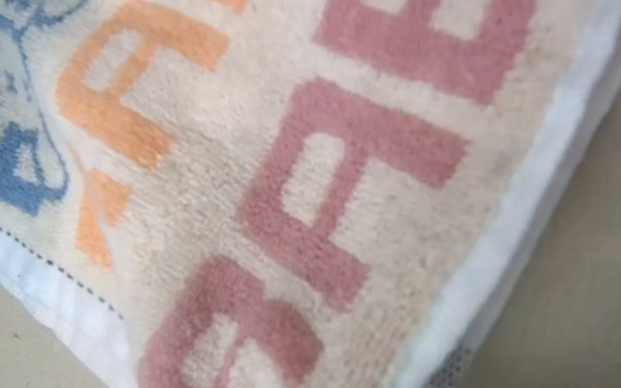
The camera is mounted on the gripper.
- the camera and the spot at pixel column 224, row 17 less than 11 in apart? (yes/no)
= yes
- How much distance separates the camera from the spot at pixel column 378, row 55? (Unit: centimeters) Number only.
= 10.4
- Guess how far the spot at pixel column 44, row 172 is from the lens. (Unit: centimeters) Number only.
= 15.8
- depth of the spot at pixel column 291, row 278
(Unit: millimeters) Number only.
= 108
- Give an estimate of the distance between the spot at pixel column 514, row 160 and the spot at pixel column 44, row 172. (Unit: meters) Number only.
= 0.133
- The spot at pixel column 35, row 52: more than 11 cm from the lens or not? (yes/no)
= yes
